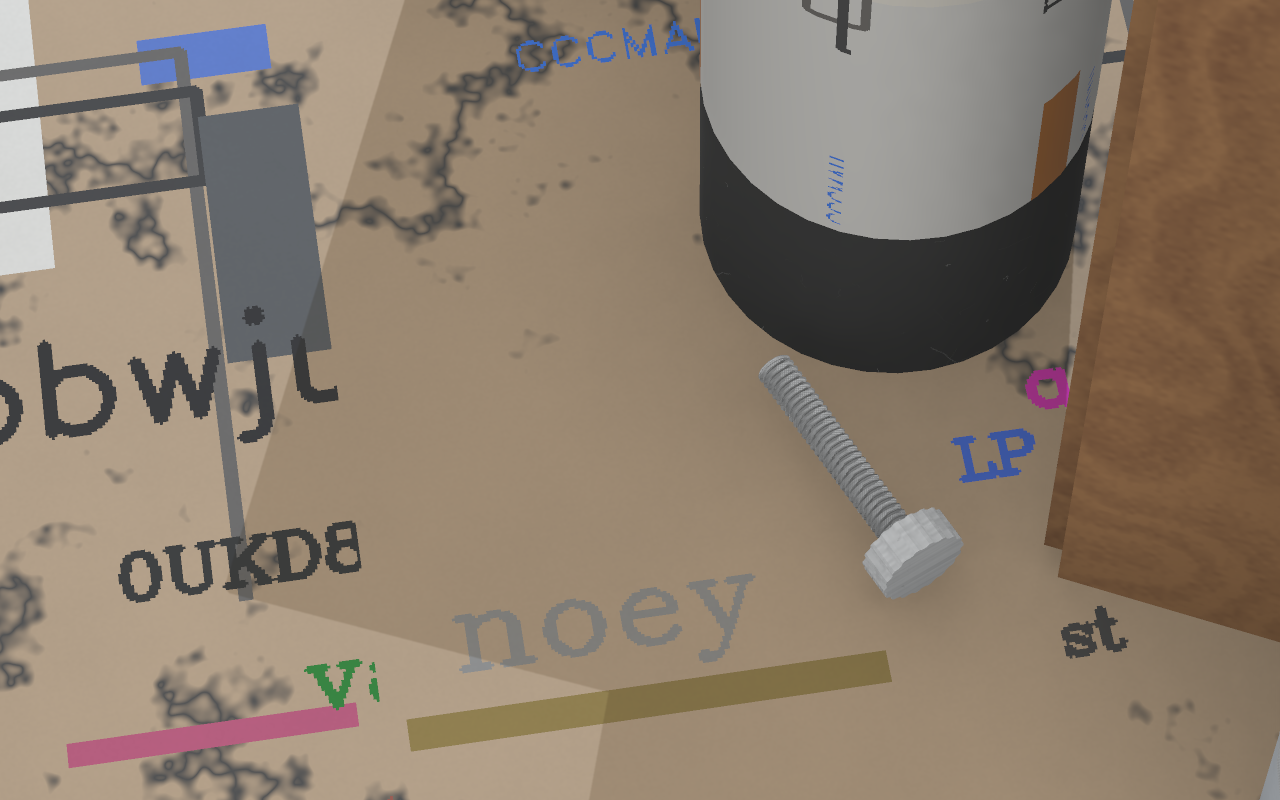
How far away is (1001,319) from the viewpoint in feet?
2.102

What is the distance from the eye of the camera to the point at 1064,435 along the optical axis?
600 millimetres

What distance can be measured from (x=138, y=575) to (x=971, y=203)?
139mm

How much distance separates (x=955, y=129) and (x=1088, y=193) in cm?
8.1

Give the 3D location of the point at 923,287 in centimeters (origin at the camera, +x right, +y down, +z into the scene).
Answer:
(4.3, -1.7, 62.3)

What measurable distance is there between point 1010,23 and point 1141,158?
49 millimetres

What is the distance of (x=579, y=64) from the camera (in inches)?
26.54

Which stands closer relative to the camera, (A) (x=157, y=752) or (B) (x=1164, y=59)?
(B) (x=1164, y=59)

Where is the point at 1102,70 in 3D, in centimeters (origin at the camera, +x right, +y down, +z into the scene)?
(7.5, -5.4, 67.3)

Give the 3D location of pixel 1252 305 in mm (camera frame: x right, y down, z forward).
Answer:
(81, -12, 545)

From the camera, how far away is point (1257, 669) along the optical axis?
62.0 centimetres

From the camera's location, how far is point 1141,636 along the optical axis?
2.043ft

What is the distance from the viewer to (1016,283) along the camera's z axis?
634 mm

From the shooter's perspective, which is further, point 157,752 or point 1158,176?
point 157,752

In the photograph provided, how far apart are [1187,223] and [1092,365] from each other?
0.168 ft

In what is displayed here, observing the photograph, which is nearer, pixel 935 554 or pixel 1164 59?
pixel 1164 59

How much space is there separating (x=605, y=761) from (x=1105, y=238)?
11.8 centimetres

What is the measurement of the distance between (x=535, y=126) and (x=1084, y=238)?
90 millimetres

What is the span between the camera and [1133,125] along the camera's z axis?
1.728 ft

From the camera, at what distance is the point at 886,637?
0.623m

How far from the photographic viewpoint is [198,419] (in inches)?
25.29
